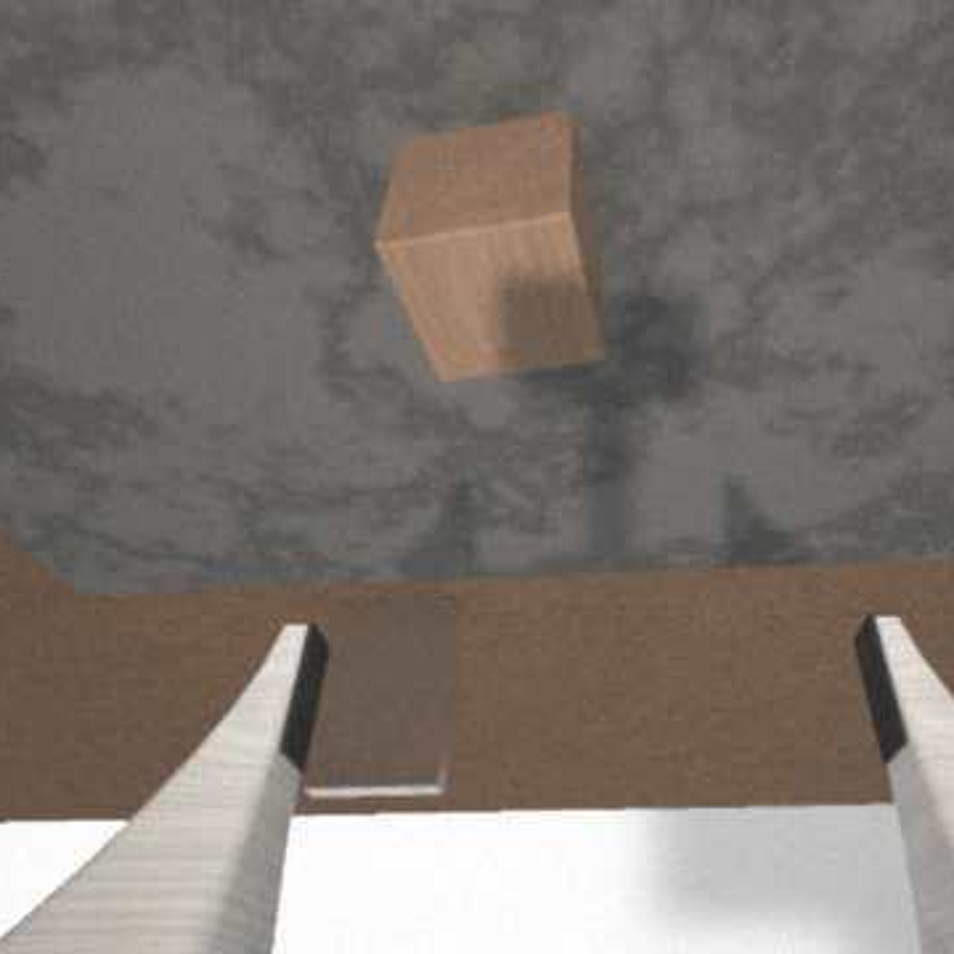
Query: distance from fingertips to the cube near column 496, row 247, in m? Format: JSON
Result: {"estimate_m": 0.110}
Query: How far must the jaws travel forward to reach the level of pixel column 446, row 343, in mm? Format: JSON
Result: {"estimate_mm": 108}
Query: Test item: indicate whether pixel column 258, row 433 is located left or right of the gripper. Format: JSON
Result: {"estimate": "left"}
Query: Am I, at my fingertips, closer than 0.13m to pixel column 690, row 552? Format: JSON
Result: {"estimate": false}
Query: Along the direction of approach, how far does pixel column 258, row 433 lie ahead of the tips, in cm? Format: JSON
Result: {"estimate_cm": 16.2}
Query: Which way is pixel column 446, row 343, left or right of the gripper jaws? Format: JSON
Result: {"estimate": "left"}
